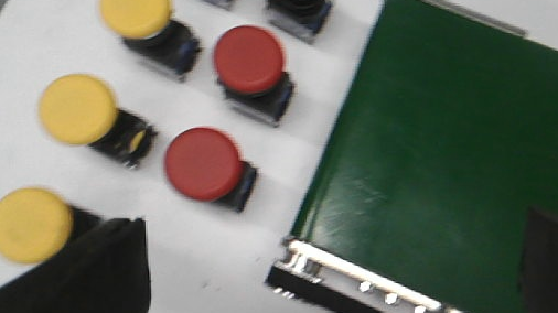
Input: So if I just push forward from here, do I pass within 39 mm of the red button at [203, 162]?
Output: no
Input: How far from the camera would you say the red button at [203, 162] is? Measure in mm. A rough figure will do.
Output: 268 mm
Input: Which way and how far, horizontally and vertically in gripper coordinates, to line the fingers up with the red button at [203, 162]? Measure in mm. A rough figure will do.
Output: 62 mm left / 38 mm down
